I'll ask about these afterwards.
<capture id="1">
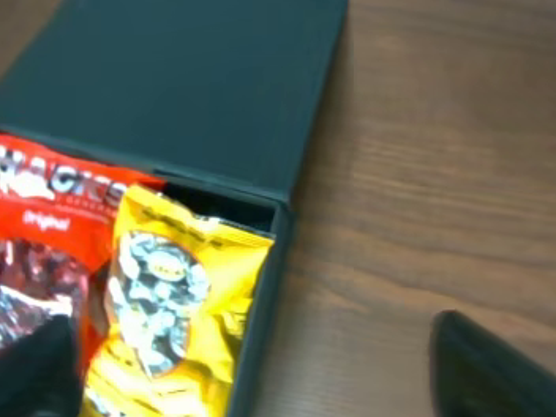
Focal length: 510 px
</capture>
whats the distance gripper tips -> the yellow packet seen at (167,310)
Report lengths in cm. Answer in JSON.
{"result_cm": 19.8}
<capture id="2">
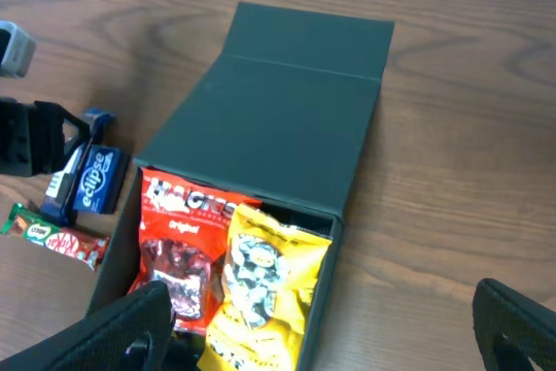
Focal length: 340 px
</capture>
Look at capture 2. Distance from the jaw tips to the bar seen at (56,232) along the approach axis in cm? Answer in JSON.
{"result_cm": 24.4}
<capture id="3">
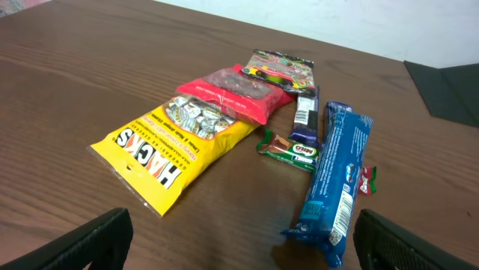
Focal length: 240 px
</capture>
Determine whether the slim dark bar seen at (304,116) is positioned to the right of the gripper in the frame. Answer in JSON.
{"result": true}
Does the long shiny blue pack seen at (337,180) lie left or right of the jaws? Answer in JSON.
{"result": "right"}
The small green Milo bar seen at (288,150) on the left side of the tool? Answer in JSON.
{"result": false}
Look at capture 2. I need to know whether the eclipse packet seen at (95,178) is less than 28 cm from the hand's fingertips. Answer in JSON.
{"result": false}
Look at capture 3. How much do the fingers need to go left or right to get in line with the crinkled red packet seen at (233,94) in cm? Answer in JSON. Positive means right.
{"right_cm": -0.9}
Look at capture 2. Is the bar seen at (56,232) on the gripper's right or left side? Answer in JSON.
{"result": "left"}
